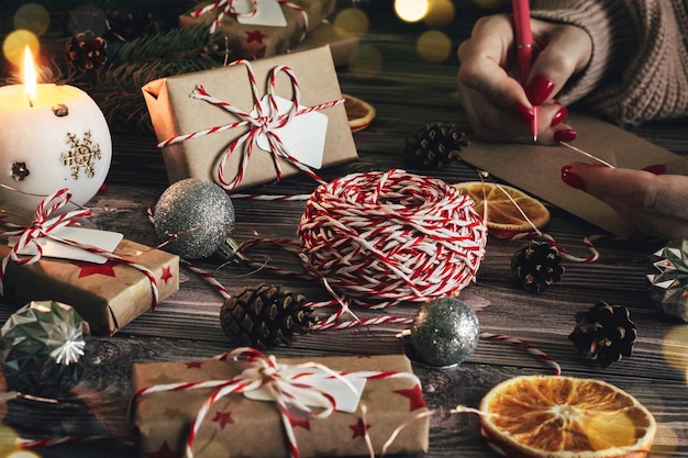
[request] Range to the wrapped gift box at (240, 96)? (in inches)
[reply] 31.5 in.
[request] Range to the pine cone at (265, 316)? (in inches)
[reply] 26.3 in.
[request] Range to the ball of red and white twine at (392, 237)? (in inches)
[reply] 27.1 in.
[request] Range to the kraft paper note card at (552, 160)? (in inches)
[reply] 34.4 in.
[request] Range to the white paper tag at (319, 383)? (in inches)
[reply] 24.2 in.
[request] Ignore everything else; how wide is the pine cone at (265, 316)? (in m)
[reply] 0.032 m.
